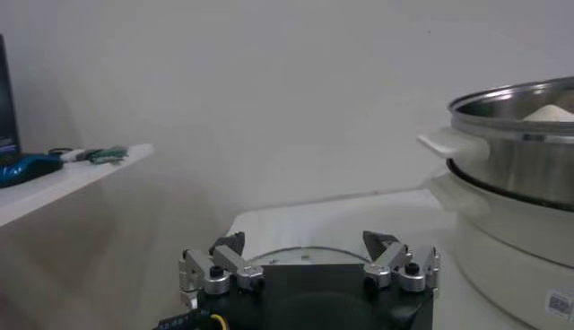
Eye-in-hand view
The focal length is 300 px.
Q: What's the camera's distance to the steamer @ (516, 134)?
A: It's roughly 0.254 m from the lens.
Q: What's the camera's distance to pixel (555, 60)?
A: It's roughly 0.566 m from the lens.
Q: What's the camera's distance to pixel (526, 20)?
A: It's roughly 0.547 m from the lens.
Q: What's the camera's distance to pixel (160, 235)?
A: It's roughly 0.743 m from the lens.
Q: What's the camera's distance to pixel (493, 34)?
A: It's roughly 0.558 m from the lens.
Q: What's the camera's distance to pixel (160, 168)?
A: It's roughly 0.689 m from the lens.
